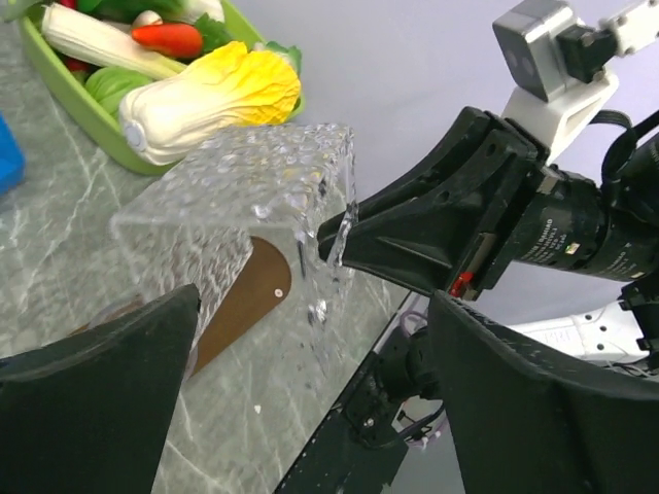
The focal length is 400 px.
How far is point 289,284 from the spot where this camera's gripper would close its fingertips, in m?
0.40

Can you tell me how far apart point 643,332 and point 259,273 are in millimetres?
446

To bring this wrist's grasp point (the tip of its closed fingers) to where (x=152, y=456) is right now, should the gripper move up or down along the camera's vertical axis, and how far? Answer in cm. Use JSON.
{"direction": "down", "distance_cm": 4.0}

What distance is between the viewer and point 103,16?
1.648ft

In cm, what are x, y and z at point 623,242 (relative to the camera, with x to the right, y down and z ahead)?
(17.3, -0.4, 23.4)

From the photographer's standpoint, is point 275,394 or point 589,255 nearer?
point 589,255

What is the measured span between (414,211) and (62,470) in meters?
0.19

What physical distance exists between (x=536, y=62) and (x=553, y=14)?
20 mm

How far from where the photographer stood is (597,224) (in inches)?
9.02

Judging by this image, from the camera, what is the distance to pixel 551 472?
0.228 feet

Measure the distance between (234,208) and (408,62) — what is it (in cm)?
61.4

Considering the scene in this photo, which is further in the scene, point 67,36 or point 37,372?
point 67,36

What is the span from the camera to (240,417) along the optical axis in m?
0.45

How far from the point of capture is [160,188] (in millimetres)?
178

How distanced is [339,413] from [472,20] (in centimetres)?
59.4

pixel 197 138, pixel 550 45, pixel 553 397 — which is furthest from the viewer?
pixel 197 138

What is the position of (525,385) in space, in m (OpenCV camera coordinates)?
(0.038, 0.026, 0.076)

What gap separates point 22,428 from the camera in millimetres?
64

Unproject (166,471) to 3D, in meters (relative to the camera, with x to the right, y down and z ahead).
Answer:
(-0.154, 0.211, 0.379)

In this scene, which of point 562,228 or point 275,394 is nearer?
point 562,228

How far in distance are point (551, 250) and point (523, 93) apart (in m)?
0.09

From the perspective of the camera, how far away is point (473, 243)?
0.728ft

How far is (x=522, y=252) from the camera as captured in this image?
9.10 inches

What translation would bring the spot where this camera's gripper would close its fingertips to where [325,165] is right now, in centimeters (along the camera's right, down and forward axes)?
(0.5, -5.5, 2.9)

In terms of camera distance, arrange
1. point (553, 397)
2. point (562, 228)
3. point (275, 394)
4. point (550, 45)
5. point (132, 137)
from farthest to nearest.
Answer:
1. point (275, 394)
2. point (132, 137)
3. point (562, 228)
4. point (550, 45)
5. point (553, 397)

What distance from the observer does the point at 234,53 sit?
0.47 metres

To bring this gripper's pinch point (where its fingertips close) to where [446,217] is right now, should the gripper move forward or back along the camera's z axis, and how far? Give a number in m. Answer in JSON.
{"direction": "forward", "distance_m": 0.075}
